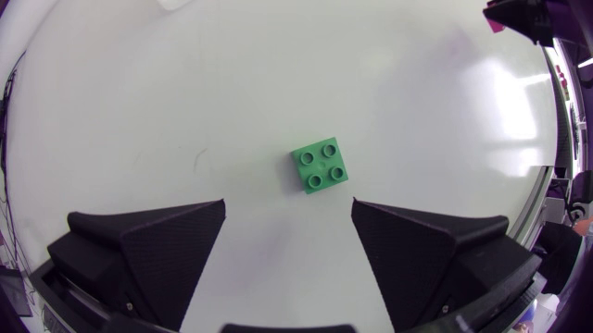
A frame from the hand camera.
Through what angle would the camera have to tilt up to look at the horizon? about 85 degrees
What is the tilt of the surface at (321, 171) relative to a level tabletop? about 4 degrees
